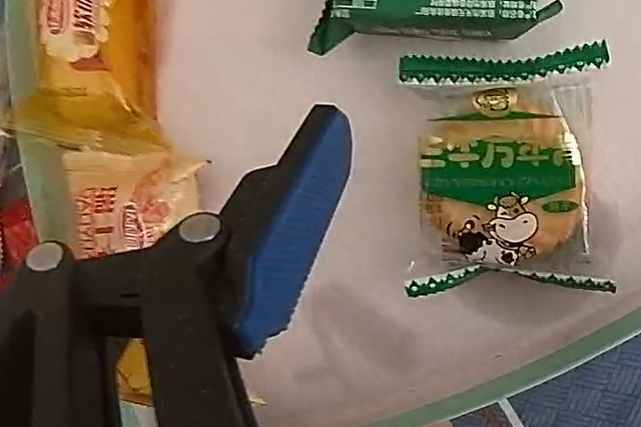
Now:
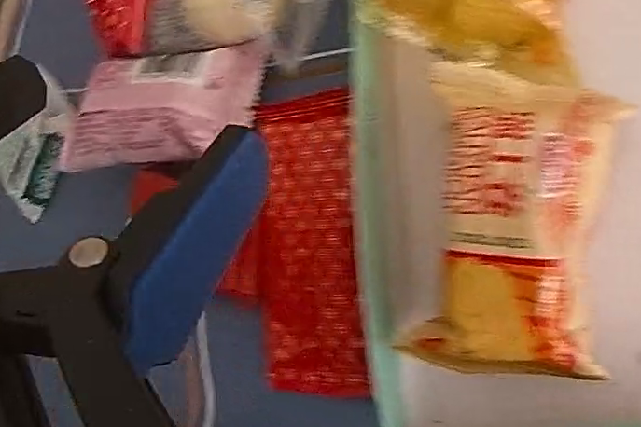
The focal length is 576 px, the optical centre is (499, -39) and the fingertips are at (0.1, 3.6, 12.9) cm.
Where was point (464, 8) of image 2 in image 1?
[65, 106]
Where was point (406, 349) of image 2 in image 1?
[127, 398]
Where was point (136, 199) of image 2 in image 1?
out of view
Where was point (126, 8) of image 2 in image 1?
out of view
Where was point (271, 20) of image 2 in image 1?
out of view
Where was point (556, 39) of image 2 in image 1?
[142, 112]
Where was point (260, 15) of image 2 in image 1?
out of view
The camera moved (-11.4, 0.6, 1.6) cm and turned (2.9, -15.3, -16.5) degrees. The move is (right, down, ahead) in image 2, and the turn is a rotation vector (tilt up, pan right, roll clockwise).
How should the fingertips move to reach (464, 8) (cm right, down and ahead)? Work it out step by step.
Same point in image 1: (65, 106)
Lens distortion: too large to triangulate
Depth by eye ≈ 18.5 cm
Right of the camera = (x − centre x) × depth ÷ focal length = (464 − 499) × 18.5 ÷ 576 = -1.1 cm
Down from the camera = (y − centre y) × depth ÷ focal length = (8 − (-39)) × 18.5 ÷ 576 = 1.5 cm
Offset = (right, down, depth) − fingertips = (-1.1, 1.5, 18.5) − (0.1, 3.6, 12.9) = (-1.2, -2.1, 5.6) cm
Between the fingers? no
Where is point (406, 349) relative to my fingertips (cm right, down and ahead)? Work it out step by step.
Same point in image 1: (127, 398)
Lens distortion: too large to triangulate
Depth by eye ≈ 14.4 cm
Right of the camera ≈ -2.8 cm
Down from the camera ≈ 11.8 cm
Offset = (right, down, depth) − fingertips = (-2.8, 11.8, 14.4) − (0.1, 3.6, 12.9) = (-2.9, 8.2, 1.5) cm
Between the fingers? no
